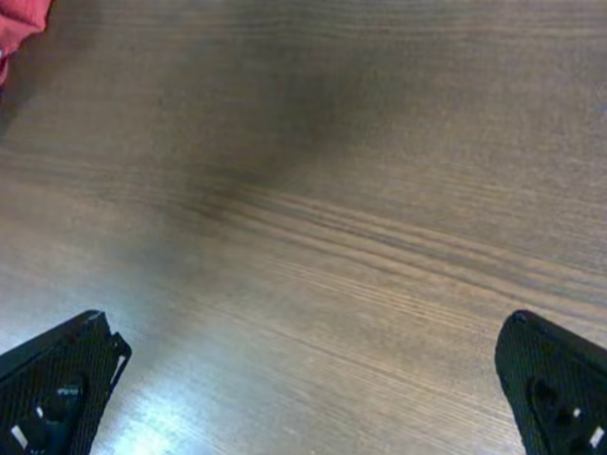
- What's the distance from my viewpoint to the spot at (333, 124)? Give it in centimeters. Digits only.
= 32.3
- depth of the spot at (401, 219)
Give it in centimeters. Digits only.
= 29.1
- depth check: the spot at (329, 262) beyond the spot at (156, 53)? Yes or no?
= no
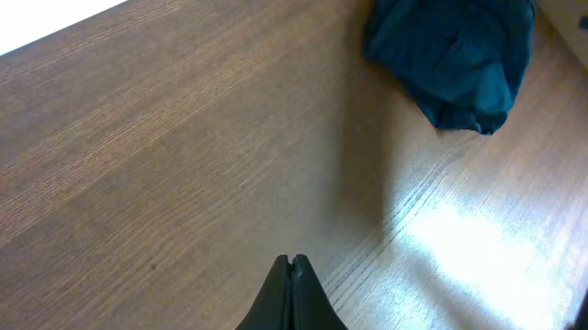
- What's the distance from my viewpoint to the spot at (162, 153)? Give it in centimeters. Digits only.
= 30.9
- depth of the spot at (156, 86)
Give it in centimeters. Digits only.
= 32.1
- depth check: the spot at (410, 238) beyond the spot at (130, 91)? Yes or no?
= yes
